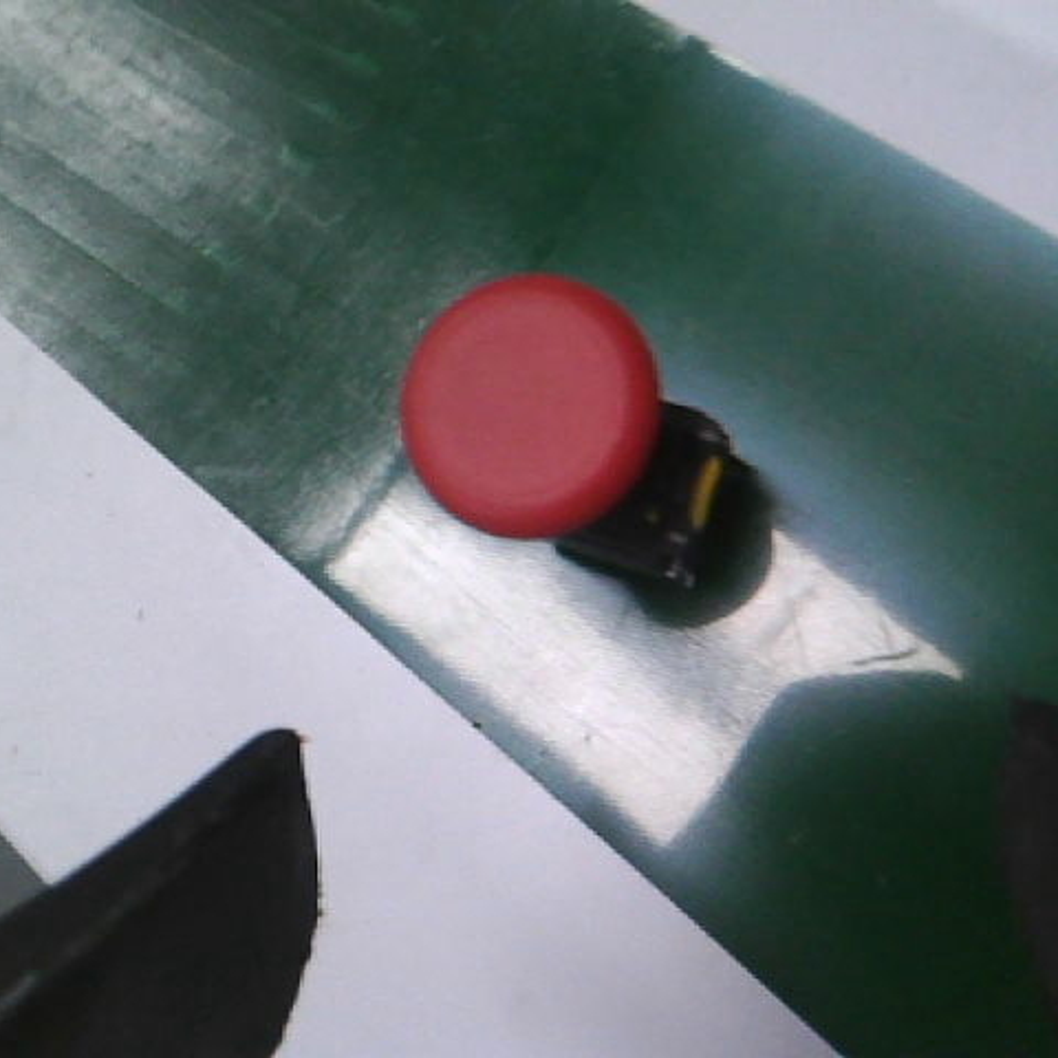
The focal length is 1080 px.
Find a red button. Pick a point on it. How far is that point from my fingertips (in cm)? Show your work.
Where the fingertips would meet: pixel (673, 801), depth ≈ 11.7 cm
Red button: pixel (532, 406), depth ≈ 11.6 cm
Forward = object depth − fingertip depth = 11.6 − 11.7 = -0.1 cm
Right of the fingertips ≈ -1.5 cm
Down from the fingertips ≈ -4.2 cm
Straight-line distance = √(forward² + right² + down²) = √((-0.1)² + (-1.5)² + (-4.2)²) = 4.5 cm
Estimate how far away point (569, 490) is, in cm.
11.4
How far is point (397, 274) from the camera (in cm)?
24.4
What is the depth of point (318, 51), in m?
0.261
